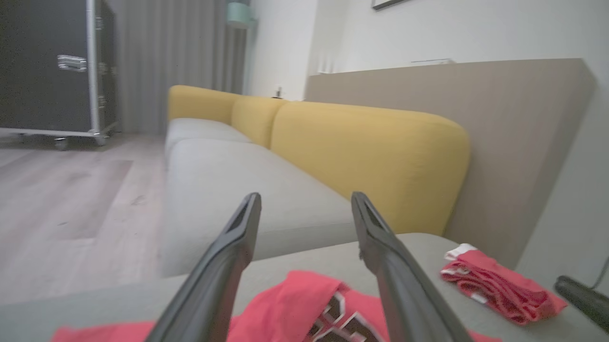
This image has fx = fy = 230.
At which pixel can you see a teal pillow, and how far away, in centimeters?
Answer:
I don't see the teal pillow anywhere in the frame.
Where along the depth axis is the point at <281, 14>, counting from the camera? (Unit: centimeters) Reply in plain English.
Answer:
Somewhere near 216.3 cm.
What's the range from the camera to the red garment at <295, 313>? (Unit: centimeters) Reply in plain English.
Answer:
It's 21.8 cm away.
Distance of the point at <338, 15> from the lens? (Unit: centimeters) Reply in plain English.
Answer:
That's 174.5 cm.
